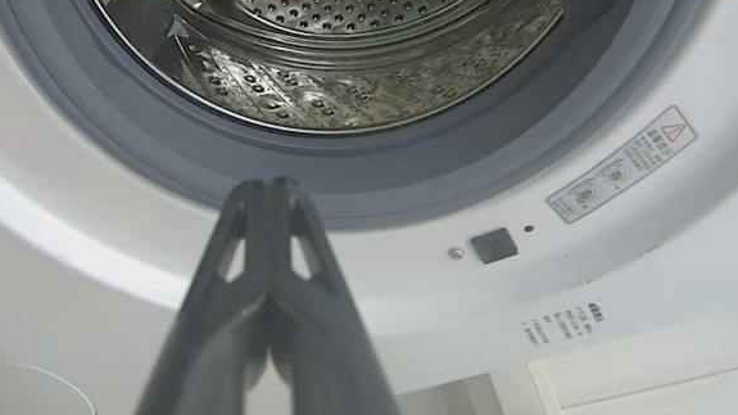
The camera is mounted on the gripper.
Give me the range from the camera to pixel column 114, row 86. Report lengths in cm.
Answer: 34.7
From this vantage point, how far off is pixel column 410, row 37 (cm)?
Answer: 72.2
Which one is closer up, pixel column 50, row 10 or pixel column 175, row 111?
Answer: pixel column 50, row 10
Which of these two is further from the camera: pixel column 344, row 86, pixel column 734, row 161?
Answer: pixel column 344, row 86
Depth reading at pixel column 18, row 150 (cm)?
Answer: 35.0
